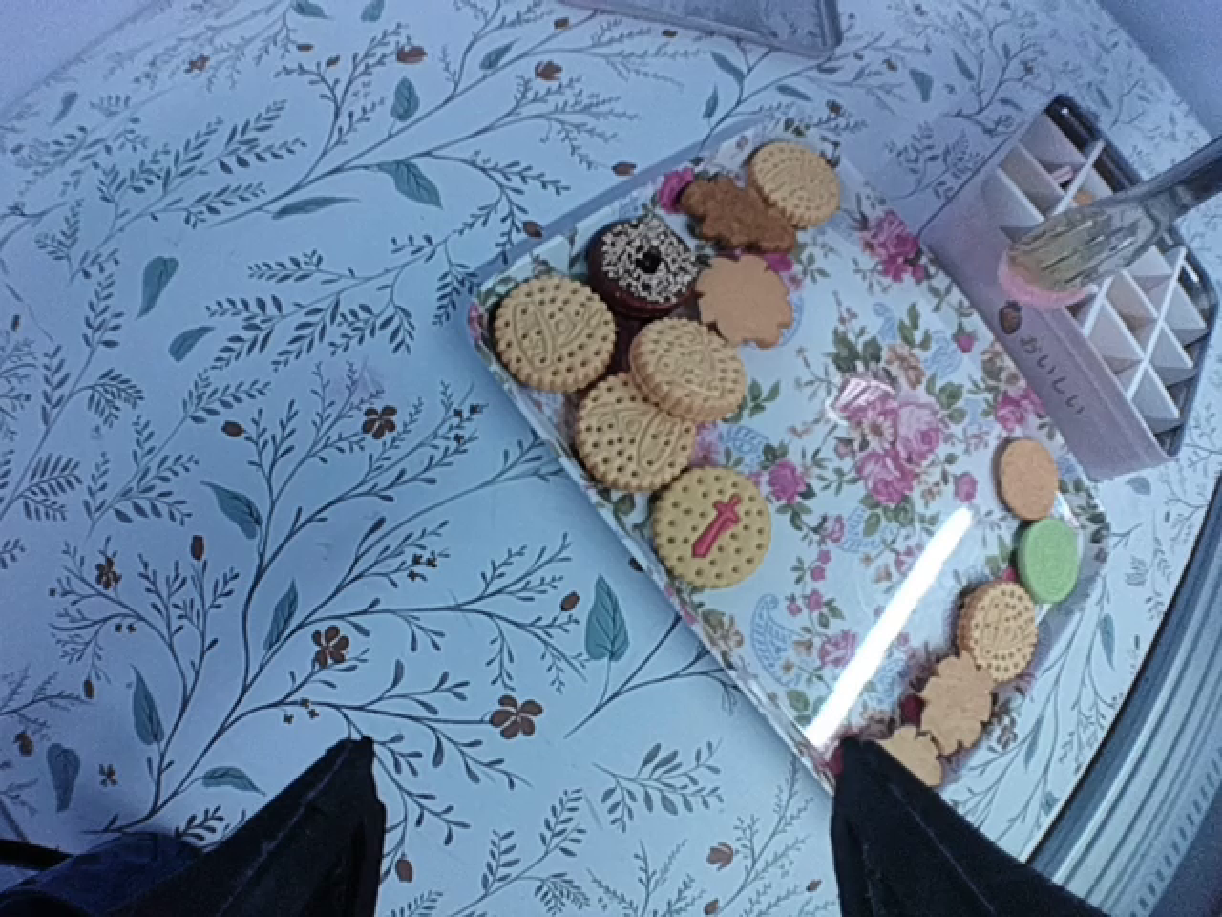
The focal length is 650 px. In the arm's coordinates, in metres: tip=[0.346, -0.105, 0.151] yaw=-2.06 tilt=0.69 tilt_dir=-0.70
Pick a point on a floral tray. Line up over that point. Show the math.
Floral tray: pixel (871, 425)
Going straight down, the gripper lands at: (543, 672)
Gap right in the picture ~ 0.146 m
Gap up in the picture ~ 0.102 m
Picture right, in the arm's axes = (cos(yaw), sin(yaw)) = (cos(-2.06), sin(-2.06)) = (-0.470, -0.883)
Picture up, in the arm's axes = (-sin(yaw), cos(yaw)) = (0.883, -0.470)
Move = gap right * picture right + gap up * picture up = 0.146 * (-0.470, -0.883) + 0.102 * (0.883, -0.470) = (0.021, -0.177) m
New position = tip + move = (0.346, -0.105) + (0.021, -0.177) = (0.367, -0.282) m
Distance to move = sqrt(0.021**2 + (-0.177)**2) = 0.178 m
Lined up before the move (within 0.02 m)? 0.178 >= 0.02, so no
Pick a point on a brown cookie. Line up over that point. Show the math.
Brown cookie: pixel (736, 218)
Going straight down, the gripper lands at: (543, 672)
Gap right in the picture ~ 0.083 m
Gap up in the picture ~ 0.193 m
Picture right, in the arm's axes = (cos(yaw), sin(yaw)) = (cos(-2.06), sin(-2.06)) = (-0.470, -0.883)
Picture up, in the arm's axes = (-sin(yaw), cos(yaw)) = (0.883, -0.470)
Move = gap right * picture right + gap up * picture up = 0.083 * (-0.470, -0.883) + 0.193 * (0.883, -0.470) = (0.131, -0.164) m
New position = tip + move = (0.346, -0.105) + (0.131, -0.164) = (0.477, -0.269) m
Distance to move = sqrt(0.131**2 + (-0.164)**2) = 0.210 m
Lined up before the move (within 0.02 m)? 0.210 >= 0.02, so no
